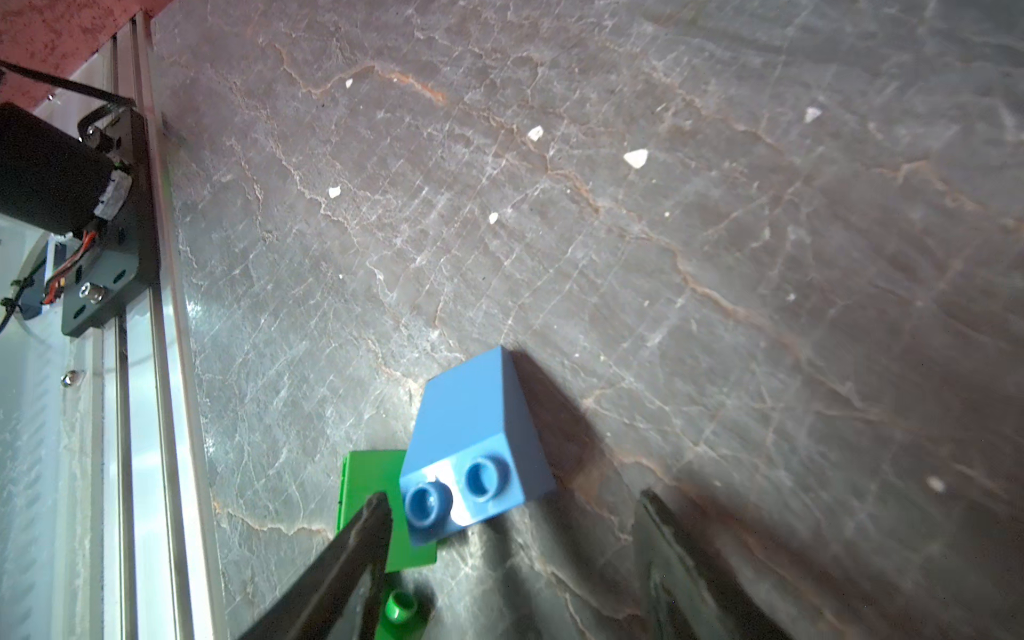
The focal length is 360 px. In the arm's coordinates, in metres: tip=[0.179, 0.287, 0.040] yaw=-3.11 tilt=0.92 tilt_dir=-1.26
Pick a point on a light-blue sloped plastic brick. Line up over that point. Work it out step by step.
Light-blue sloped plastic brick: pixel (471, 422)
Where the gripper would land: (501, 516)
Error right in the picture ≈ -0.006 m
Error up in the picture ≈ 0.021 m
Picture right, in the arm's axes = (cos(yaw), sin(yaw)) = (cos(-3.11), sin(-3.11)) = (-1.000, -0.032)
Picture up, in the arm's axes = (-sin(yaw), cos(yaw)) = (0.032, -1.000)
Move = error right · picture right + error up · picture up = -0.006 · (-1.000, -0.032) + 0.021 · (0.032, -1.000) = (0.007, -0.021) m
New position = tip + move = (0.179, 0.287) + (0.007, -0.021) = (0.186, 0.266) m
Distance to move = √(0.007² + (-0.021)²) = 0.022 m
Already lined up (within 0.02 m)? 0.022 ≥ 0.02, so no
